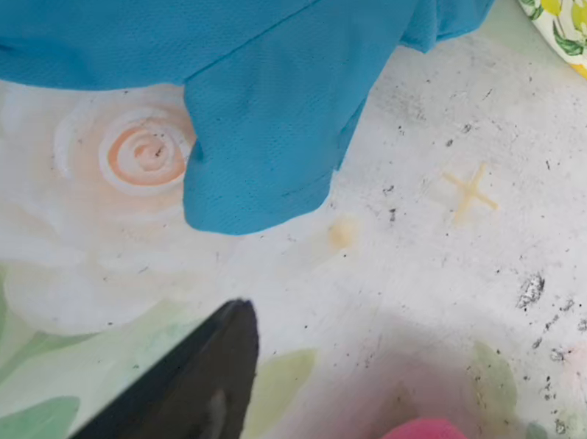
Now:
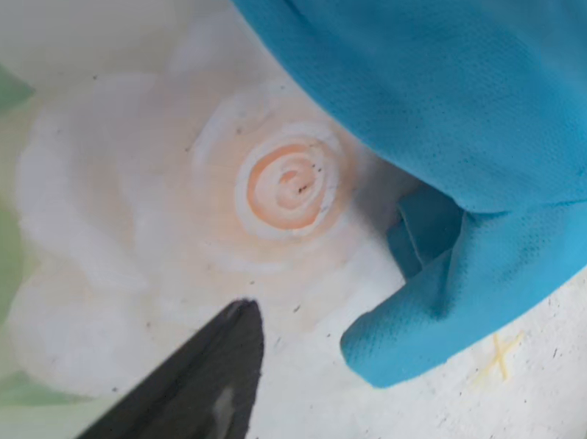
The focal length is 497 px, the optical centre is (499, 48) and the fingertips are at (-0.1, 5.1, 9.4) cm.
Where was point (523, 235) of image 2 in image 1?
[240, 76]
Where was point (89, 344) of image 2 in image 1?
[72, 302]
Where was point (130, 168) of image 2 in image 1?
[23, 195]
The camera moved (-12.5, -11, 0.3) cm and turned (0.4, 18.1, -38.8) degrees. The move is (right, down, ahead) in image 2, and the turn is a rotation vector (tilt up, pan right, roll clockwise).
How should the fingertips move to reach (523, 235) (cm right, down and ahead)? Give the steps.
Same point in image 1: (240, 76)
Lens distortion: small
With the camera's turn undone = (240, 76) rotated by (-0.4, -18.1, 38.8) degrees = (59, -185)
Disparity in x = 59 − 523 = -464 px
Pixels from centre = 59 − 499 = -440 px
Depth = (focal length × move right − pixels from centre × move ahead) ÷ disparity = (497 × (-12.5) − (-440) × 0.3) ÷ (-464) = (-6212.5 − (-132)) ÷ (-464) = -6080.5 ÷ (-464) = 13.1 cm
Right of the camera ≈ 0.6 cm
Down from the camera ≈ 4.6 cm
Offset = (right, down, depth) − fingertips = (0.6, 4.6, 13.1) − (-0.1, 5.1, 9.4) = (0.7, -0.5, 3.7) cm
Between the fingers? no
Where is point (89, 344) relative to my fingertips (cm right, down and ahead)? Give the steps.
Same point in image 1: (72, 302)
Lens distortion: small
With the camera's turn undone = (72, 302) rotated by (-0.4, -18.1, 38.8) degrees = (-442, -125)
Disparity in x = -442 − 89 = -531 px
Pixels from centre = -442 − 499 = -941 px
Depth = (focal length × move right − pixels from centre × move ahead) ÷ disparity = (497 × (-12.5) − (-941) × 0.3) ÷ (-531) = (-6212.5 − (-282.3)) ÷ (-531) = -5930.2 ÷ (-531) = 11.2 cm
Right of the camera ≈ -9.2 cm
Down from the camera ≈ 6.3 cm
Offset = (right, down, depth) − fingertips = (-9.2, 6.3, 11.2) − (-0.1, 5.1, 9.4) = (-9.1, 1.2, 1.8) cm
Between the fingers? no
